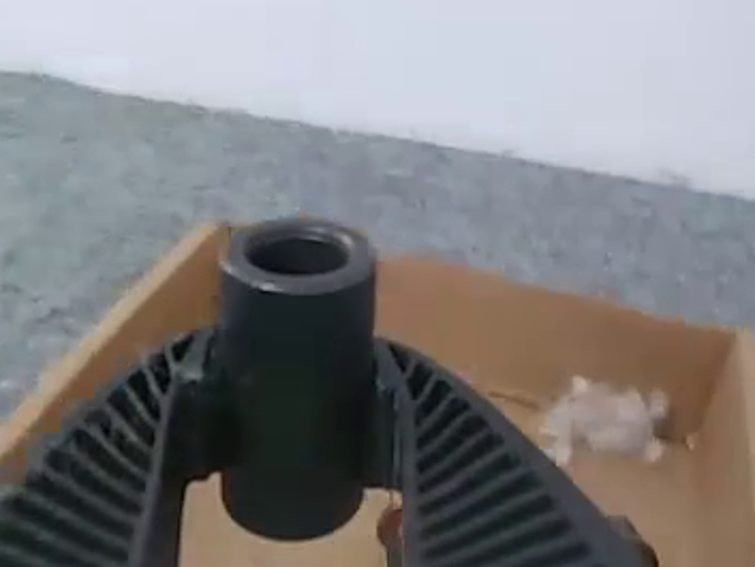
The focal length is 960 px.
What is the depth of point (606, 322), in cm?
25.6
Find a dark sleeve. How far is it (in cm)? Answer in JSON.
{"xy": [296, 289], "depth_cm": 10.5}
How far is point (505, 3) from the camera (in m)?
0.399
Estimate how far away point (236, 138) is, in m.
0.432
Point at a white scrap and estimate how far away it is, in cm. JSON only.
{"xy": [604, 411], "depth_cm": 25.6}
